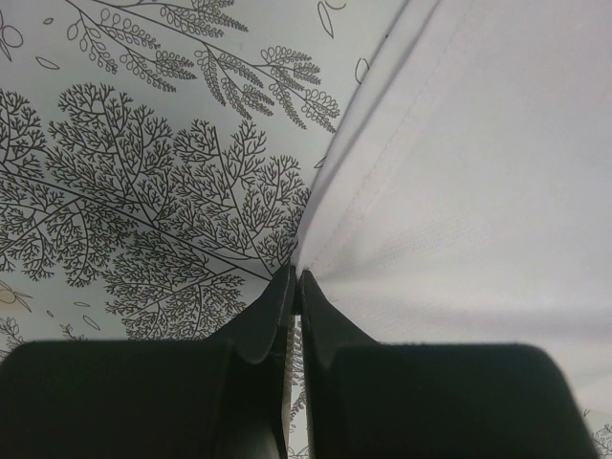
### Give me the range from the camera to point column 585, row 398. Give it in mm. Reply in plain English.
Around 200 mm.

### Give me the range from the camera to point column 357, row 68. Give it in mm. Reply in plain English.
Around 121 mm.

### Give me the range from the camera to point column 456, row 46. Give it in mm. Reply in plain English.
Around 119 mm.

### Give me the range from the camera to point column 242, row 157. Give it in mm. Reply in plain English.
Around 131 mm.

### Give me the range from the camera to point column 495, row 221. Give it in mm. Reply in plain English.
Around 146 mm.

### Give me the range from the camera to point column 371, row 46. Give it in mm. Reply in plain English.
Around 118 mm.

